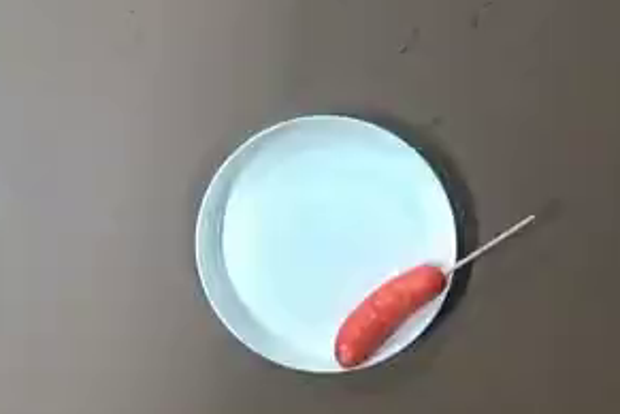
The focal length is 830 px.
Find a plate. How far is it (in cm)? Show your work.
Pixel: (301, 220)
Endpoints: (224, 324), (408, 144)
Apparent size = sqrt((408 - 224)^2 + (324 - 144)^2) = 257 px
True size ≈ 18.2 cm
Depth = focal length * true size / apparent size = 830 * 18.2 / 257 = 58.8 cm
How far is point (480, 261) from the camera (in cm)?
59.5
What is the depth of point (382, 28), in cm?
56.9
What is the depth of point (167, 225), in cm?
59.3
